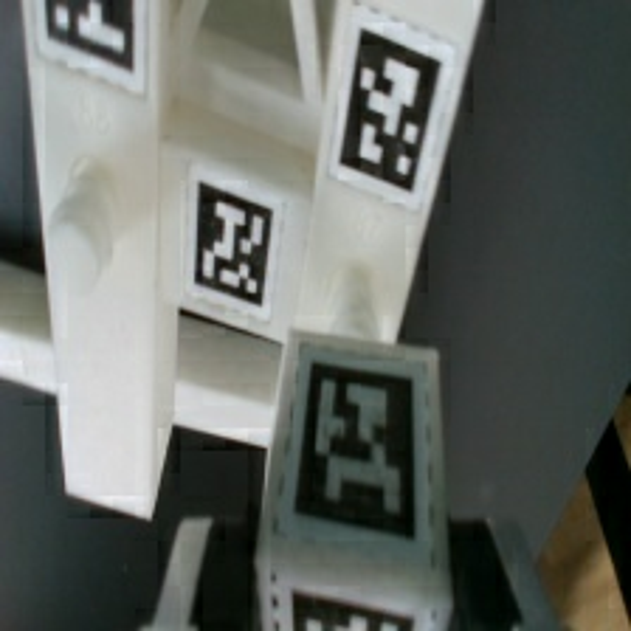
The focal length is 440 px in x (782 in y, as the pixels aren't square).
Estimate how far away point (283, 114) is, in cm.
11.8
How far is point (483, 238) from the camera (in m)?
0.240
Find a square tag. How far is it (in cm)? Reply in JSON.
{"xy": [105, 40], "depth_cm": 10.4}
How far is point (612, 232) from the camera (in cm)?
23.6
